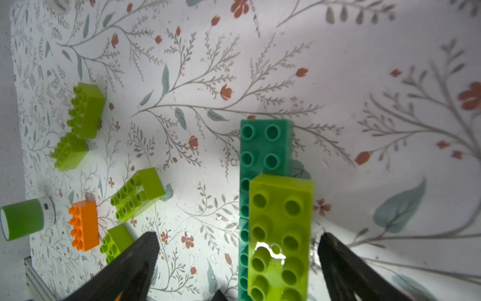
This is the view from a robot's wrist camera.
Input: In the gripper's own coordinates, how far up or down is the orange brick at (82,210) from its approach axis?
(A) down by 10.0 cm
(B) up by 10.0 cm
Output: A
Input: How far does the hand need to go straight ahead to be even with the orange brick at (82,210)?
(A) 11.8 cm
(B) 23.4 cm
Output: A
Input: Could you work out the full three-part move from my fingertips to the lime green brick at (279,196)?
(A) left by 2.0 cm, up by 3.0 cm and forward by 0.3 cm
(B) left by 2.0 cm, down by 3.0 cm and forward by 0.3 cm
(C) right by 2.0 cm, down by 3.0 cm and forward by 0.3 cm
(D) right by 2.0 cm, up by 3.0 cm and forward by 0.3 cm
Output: D
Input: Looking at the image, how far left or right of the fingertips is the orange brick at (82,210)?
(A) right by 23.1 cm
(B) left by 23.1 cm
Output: B
